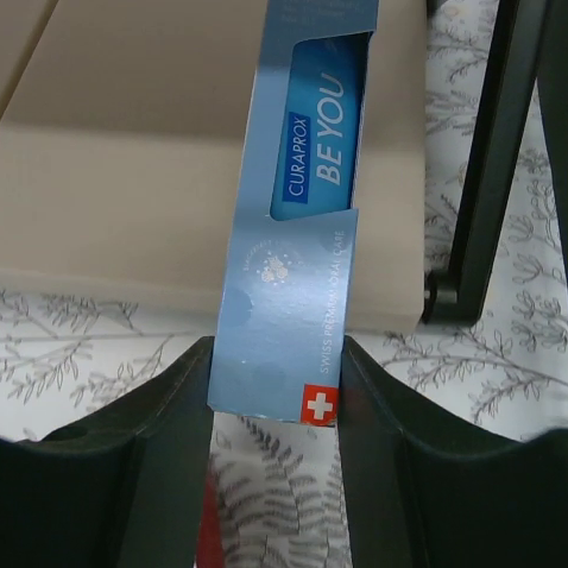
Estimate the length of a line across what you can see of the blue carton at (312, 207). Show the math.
Actual span ≈ 3.6 cm
Edges: (236, 199), (357, 212)
Apparent span = √((357 − 236)² + (212 − 199)²) = 122 px
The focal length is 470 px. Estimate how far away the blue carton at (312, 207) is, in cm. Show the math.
Depth = focal length × actual span / apparent span = 470 × 3.6 / 122 = 13.9 cm
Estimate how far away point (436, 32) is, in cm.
29.8
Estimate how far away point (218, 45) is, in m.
0.27
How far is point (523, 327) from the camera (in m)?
0.22
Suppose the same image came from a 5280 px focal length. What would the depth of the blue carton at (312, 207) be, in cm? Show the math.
Depth = focal length × actual span / apparent span = 5280 × 3.6 / 122 = 155.8 cm
